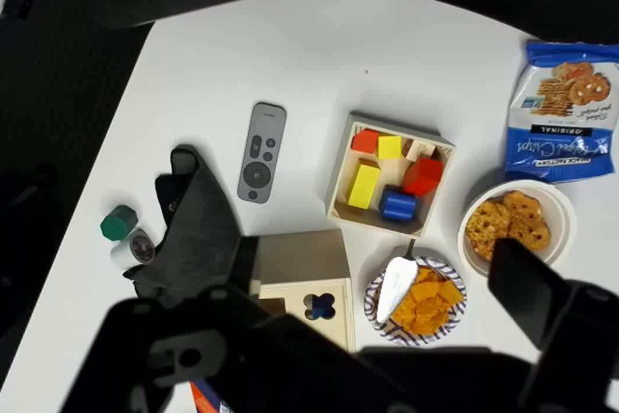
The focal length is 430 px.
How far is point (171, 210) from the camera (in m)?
0.625
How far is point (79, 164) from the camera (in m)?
1.370
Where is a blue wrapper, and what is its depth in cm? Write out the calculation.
Location: (564, 123)
Edge pixels: (552, 182), (581, 43)
Span in pixels = √((581 - 552)² + (182 - 43)²) = 142 px
True span ≈ 17.7 cm
Depth = focal length · true span / span in pixels = 430 · 17.7 / 142 = 53.6 cm
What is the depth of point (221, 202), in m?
0.620
